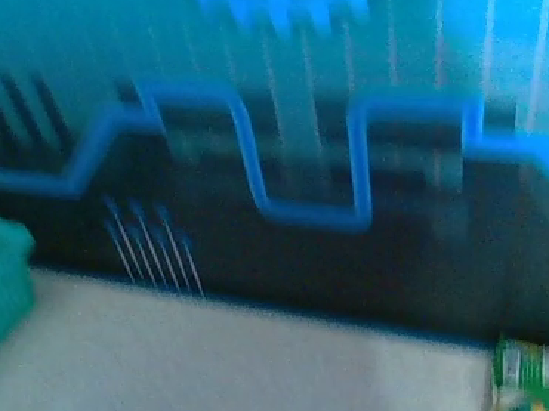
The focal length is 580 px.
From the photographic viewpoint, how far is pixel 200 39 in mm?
539

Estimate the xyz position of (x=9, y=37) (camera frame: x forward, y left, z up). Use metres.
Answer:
(0.630, 0.267, 0.169)

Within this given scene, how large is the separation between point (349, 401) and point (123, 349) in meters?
0.29

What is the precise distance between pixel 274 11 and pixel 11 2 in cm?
27.7

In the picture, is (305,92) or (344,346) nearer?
(305,92)

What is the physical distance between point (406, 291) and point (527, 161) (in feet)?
0.69

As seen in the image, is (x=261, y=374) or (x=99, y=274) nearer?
(x=261, y=374)

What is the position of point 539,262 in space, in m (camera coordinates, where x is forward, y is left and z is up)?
(0.533, -0.254, -0.054)

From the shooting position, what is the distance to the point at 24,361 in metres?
0.72

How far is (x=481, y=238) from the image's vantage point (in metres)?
0.54

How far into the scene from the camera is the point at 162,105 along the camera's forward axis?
1.982 ft

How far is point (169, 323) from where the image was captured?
73.3cm

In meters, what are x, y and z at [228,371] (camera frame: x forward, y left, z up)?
(0.654, 0.052, -0.190)

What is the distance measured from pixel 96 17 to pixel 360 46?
0.835ft

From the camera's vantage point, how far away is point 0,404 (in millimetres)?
679

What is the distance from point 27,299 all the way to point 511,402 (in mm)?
615

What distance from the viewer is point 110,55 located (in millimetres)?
592

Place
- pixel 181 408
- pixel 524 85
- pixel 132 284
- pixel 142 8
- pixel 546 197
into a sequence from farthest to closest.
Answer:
pixel 132 284
pixel 181 408
pixel 142 8
pixel 546 197
pixel 524 85

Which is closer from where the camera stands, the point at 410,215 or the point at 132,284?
the point at 410,215

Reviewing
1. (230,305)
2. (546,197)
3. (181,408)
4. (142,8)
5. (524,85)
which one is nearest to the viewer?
(524,85)

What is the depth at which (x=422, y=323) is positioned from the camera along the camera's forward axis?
0.65 metres

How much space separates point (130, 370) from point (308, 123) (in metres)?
0.36

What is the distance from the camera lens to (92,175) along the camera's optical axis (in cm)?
71.4
